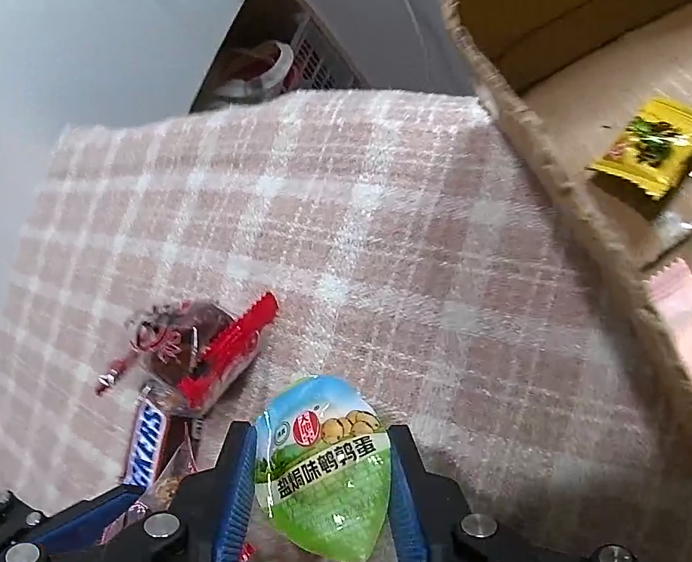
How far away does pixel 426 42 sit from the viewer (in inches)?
25.53

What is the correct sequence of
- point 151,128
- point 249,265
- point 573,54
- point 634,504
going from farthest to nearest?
point 151,128, point 249,265, point 573,54, point 634,504

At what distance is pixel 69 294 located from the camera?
0.26 metres

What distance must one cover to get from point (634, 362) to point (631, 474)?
1.31 inches

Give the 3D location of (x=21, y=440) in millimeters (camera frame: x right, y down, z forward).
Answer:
(-221, 106, 248)

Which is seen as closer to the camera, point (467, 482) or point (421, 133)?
point (467, 482)

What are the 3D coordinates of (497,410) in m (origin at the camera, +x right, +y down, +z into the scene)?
(0.047, 0.039, 0.134)

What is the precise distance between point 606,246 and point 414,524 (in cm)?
6.3

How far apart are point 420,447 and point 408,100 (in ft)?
0.45

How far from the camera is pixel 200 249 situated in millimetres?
207

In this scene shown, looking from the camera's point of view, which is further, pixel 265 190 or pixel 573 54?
pixel 265 190

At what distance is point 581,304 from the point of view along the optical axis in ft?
0.43

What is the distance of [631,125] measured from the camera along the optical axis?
0.12 metres

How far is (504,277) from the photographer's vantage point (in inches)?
5.71

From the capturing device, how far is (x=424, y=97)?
7.35 inches

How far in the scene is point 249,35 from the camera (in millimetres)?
659

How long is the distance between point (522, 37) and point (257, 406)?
16.6cm

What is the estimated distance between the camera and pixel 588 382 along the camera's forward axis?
124 millimetres

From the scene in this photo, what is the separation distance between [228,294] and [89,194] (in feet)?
0.53

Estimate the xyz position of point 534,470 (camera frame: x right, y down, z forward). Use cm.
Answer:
(5.8, 5.5, 12.4)

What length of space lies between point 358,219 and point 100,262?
0.17 meters

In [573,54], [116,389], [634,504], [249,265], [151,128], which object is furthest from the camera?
[151,128]

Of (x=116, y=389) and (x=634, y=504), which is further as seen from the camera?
(x=116, y=389)
